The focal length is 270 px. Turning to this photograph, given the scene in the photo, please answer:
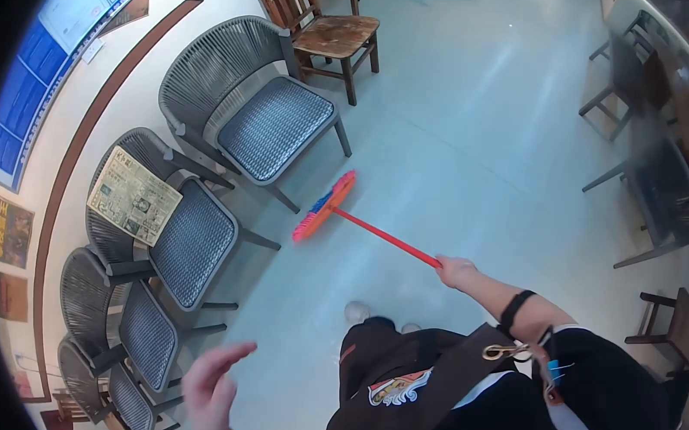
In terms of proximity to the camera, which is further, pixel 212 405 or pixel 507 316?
pixel 507 316

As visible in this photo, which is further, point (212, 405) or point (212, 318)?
point (212, 318)

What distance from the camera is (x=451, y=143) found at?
187.5 centimetres

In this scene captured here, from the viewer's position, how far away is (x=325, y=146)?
1243 millimetres

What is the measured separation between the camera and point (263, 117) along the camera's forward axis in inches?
41.78

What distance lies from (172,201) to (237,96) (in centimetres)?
65.9

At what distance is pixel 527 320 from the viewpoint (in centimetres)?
30.1

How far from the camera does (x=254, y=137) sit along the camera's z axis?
103.9 cm

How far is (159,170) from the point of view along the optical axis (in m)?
0.885

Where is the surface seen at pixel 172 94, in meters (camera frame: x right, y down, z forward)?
(-0.727, -0.493, 0.839)

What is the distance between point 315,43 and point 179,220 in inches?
40.84

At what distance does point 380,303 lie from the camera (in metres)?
1.229

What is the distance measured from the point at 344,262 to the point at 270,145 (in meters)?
0.727

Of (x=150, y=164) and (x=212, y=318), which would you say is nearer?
(x=150, y=164)

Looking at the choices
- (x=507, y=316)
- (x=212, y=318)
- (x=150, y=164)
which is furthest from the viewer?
(x=212, y=318)

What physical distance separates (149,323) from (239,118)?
102.2 cm

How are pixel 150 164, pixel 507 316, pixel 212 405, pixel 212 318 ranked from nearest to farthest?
pixel 212 405 → pixel 507 316 → pixel 150 164 → pixel 212 318

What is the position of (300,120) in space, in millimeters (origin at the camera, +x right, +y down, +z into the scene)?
(-185, -378, 1014)

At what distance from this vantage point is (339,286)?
4.210 feet

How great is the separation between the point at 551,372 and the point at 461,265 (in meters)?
0.388

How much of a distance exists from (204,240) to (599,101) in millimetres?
2283

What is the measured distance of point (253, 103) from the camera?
1.105m

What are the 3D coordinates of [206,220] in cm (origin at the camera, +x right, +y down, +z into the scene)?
(-56.8, 1.8, 97.8)
